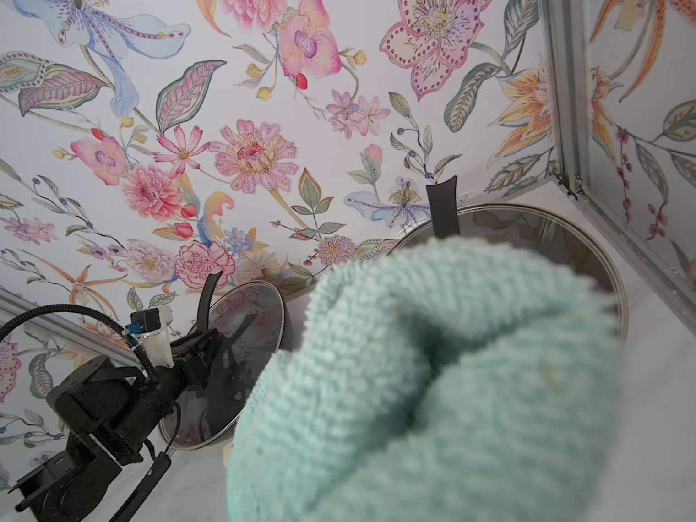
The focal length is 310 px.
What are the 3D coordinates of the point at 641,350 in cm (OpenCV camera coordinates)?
(32.9, 9.3, 34.4)

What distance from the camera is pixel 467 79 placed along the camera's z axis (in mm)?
462

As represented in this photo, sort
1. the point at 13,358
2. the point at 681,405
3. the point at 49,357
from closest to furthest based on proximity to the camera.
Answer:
the point at 681,405 < the point at 13,358 < the point at 49,357

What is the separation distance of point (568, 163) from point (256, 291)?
644 mm

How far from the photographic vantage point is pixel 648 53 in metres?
0.31

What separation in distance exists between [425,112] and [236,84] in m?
0.30

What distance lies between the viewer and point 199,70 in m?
0.45

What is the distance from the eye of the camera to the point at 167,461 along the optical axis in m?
0.53

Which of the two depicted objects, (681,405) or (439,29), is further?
(439,29)

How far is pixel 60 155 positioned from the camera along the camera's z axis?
0.52 meters

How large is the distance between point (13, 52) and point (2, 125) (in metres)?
0.13

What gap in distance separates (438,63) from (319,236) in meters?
0.37

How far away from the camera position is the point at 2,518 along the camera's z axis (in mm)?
329

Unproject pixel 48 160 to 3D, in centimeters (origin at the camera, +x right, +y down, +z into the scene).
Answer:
(-51.7, -16.3, 52.6)

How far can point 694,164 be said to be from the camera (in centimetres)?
31.3

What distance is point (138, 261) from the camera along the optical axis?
68.9 centimetres

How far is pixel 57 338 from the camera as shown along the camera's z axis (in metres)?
0.81

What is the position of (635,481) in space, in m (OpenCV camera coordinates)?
(0.270, 0.193, 0.294)

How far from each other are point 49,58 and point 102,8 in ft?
0.38

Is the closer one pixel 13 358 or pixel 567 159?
pixel 567 159

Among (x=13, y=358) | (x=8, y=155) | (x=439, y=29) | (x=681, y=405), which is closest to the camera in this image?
(x=681, y=405)

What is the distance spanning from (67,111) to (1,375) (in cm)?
61.1
